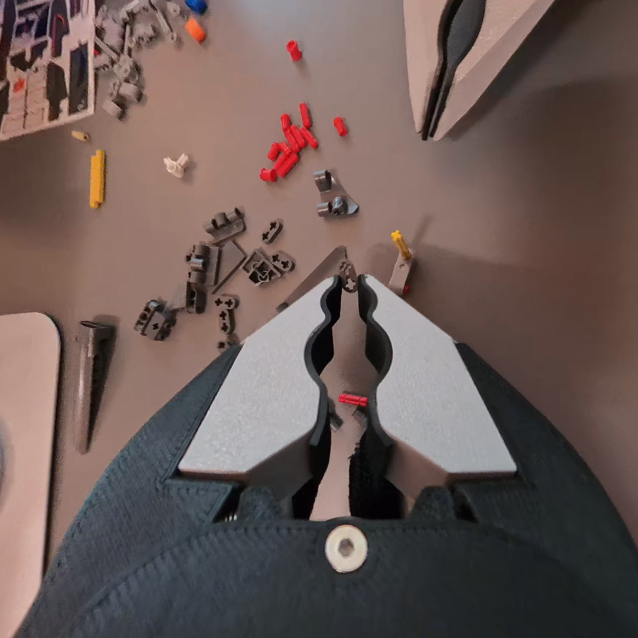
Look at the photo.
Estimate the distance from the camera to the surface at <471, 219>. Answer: Approx. 6.5 inches
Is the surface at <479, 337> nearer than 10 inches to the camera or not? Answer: Yes
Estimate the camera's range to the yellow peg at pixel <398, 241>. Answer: Approx. 5.6 inches
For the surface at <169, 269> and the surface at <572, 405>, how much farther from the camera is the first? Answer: Approx. 3.6 inches
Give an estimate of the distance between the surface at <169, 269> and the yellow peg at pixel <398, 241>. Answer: Approx. 6.3 inches
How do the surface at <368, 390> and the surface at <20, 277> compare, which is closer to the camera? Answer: The surface at <368, 390>
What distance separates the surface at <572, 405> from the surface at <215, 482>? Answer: Approx. 6.0 inches
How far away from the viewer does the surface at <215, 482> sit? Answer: Approx. 2.6 inches
